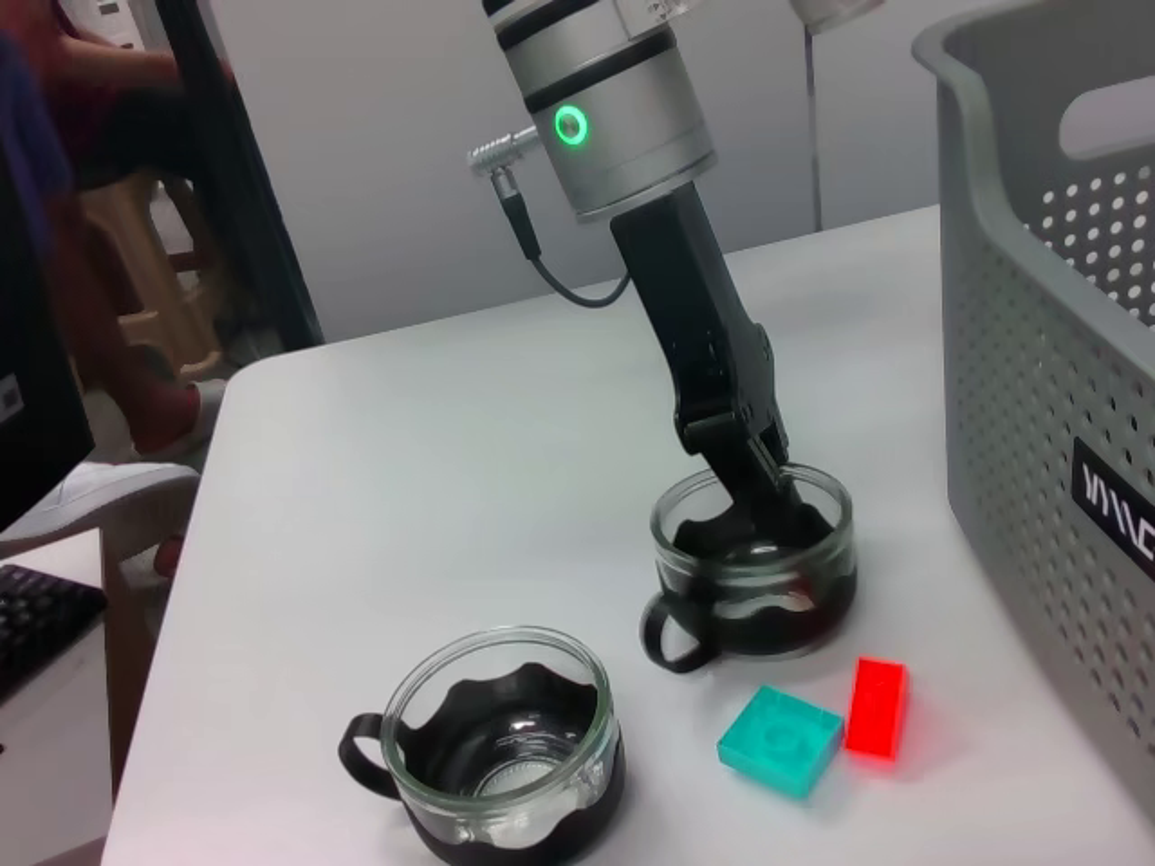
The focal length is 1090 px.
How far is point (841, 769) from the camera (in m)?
0.363
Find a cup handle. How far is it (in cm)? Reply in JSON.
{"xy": [354, 756], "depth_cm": 37.0}
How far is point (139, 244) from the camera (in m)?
2.233
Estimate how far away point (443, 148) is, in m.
0.752
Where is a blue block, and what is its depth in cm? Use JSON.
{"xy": [784, 740], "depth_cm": 36.4}
